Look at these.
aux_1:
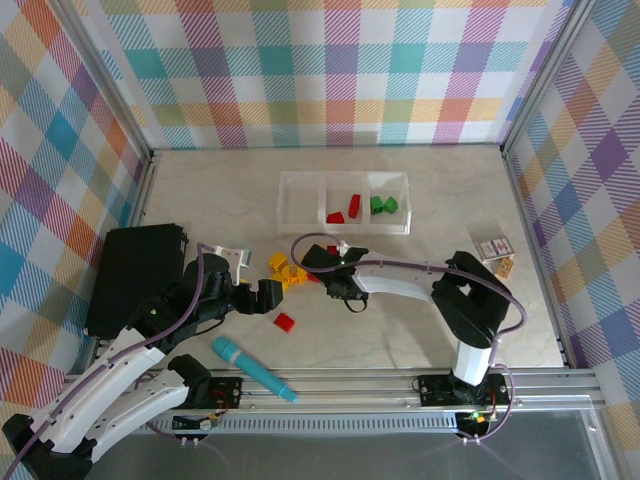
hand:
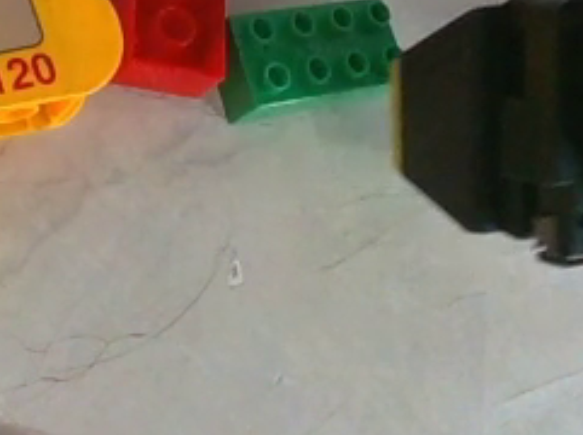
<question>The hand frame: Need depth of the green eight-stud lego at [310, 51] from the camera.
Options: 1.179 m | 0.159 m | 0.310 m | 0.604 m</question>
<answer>0.310 m</answer>
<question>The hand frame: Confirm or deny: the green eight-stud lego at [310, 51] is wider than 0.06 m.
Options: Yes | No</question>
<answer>No</answer>
